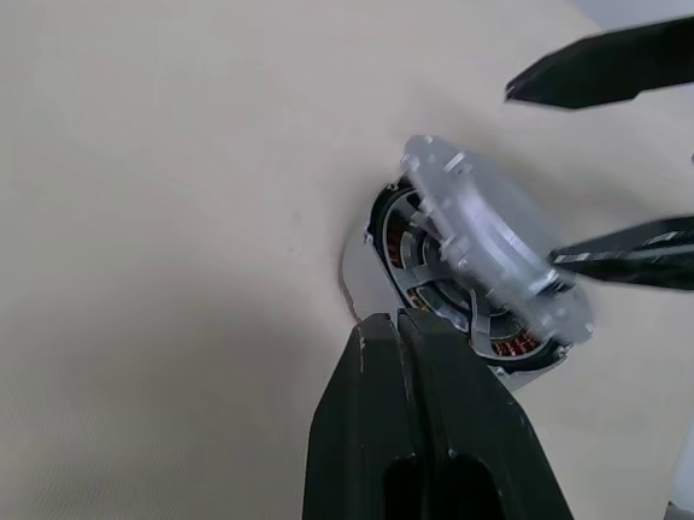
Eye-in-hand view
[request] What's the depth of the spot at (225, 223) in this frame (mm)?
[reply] That's 156 mm.
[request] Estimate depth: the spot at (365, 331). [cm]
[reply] The depth is 8.3 cm.
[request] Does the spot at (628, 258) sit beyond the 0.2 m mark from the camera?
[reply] no
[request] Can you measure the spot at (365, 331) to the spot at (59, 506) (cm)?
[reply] The distance is about 7.9 cm.
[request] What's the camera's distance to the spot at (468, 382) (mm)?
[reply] That's 69 mm.
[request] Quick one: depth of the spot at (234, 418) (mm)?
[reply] I'd estimate 126 mm.
